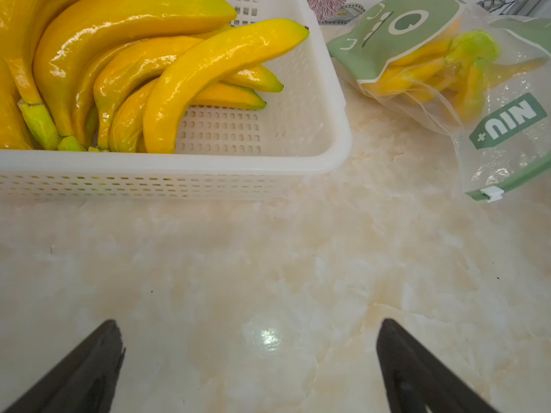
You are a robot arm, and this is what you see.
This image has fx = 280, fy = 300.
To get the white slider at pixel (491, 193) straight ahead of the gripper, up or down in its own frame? down
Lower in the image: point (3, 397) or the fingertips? point (3, 397)
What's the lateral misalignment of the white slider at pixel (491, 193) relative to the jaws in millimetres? 224 to the right
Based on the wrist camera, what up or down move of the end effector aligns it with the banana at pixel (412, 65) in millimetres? 53 up
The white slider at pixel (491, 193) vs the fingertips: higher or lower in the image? higher
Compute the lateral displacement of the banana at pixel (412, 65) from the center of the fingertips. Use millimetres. 176 to the right
